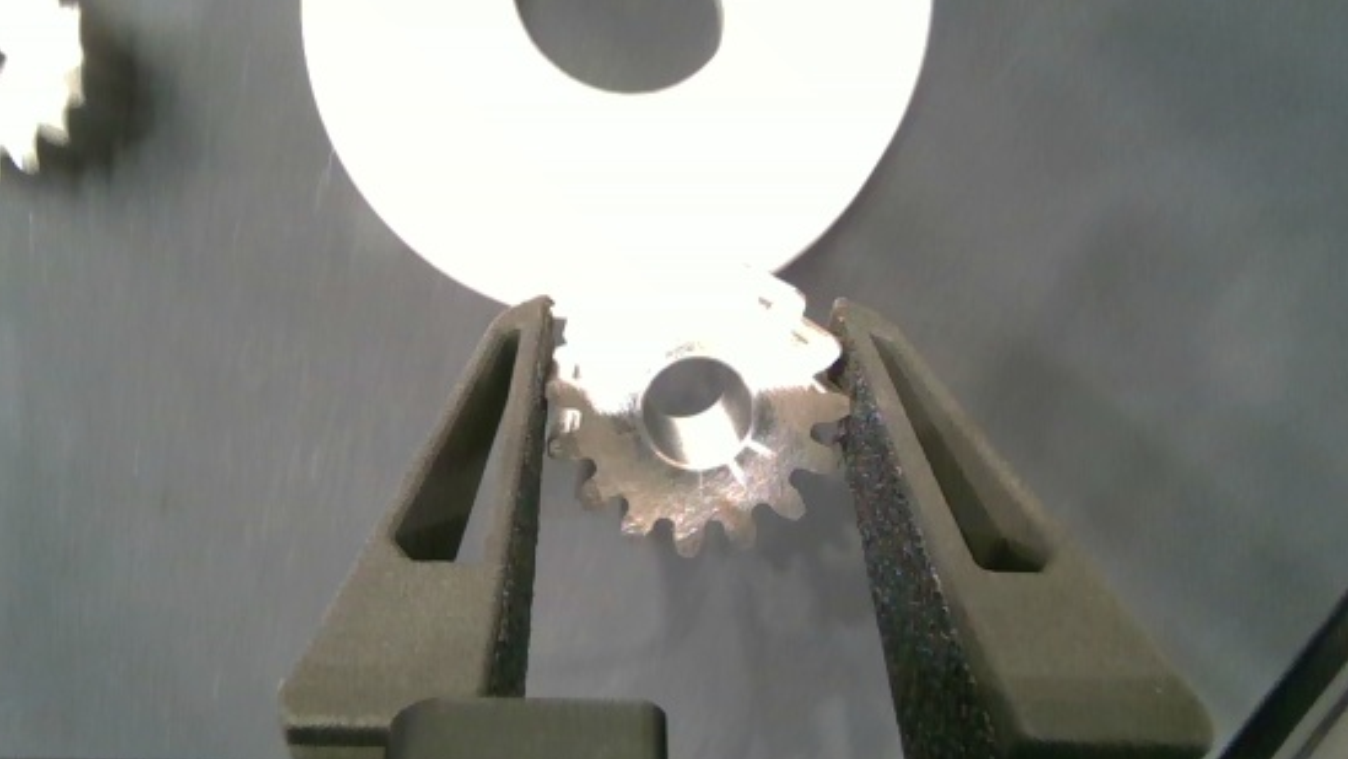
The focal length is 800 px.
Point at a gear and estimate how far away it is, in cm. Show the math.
Location: (661, 421)
Edges: (680, 293), (712, 519)
Size in pixels = √((712 − 680)² + (519 − 293)²) = 228 px
Physical size ≈ 3.2 cm
Depth = focal length × physical size ÷ size in pixels = 800 × 3.2 ÷ 228 = 11.2 cm
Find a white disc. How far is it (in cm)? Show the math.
Location: (553, 182)
Edges: (320, 106), (904, 106)
Size in pixels = 904 − 320 = 584 px
Physical size ≈ 13.5 cm
Depth = focal length × physical size ÷ size in pixels = 800 × 13.5 ÷ 584 = 18.5 cm
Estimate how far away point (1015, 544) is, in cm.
8.2
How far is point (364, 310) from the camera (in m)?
0.183
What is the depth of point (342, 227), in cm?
18.2
